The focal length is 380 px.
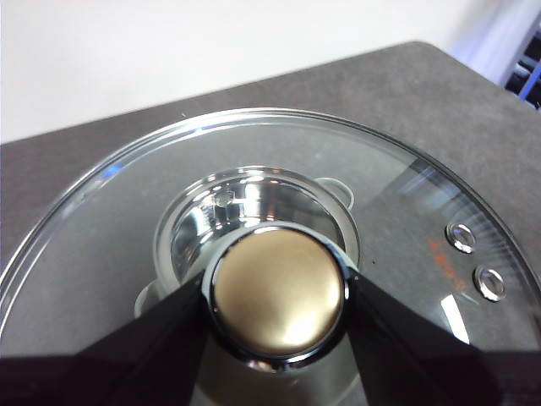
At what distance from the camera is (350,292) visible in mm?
112

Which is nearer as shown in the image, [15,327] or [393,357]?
[393,357]

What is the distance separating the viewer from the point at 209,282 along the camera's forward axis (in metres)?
0.104

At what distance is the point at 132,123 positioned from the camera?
0.768 metres

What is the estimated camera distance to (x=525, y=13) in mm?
1288

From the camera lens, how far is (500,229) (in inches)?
8.77

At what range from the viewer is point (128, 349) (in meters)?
0.081

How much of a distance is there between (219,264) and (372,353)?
0.046 meters

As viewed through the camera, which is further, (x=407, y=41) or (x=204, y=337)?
(x=407, y=41)

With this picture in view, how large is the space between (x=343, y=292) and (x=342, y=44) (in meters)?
0.965

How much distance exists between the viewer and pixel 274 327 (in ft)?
0.312

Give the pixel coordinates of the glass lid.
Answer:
(101, 254)

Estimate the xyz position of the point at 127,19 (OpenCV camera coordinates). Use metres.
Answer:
(-0.253, -0.312, 0.652)

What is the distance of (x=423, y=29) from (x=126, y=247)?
0.979 metres

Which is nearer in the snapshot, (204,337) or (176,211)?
(204,337)

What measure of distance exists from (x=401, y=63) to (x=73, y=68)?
0.780m

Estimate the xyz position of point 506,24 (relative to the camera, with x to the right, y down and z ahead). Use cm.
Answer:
(76.4, -59.4, 127.7)

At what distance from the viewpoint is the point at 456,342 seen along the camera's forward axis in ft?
0.270
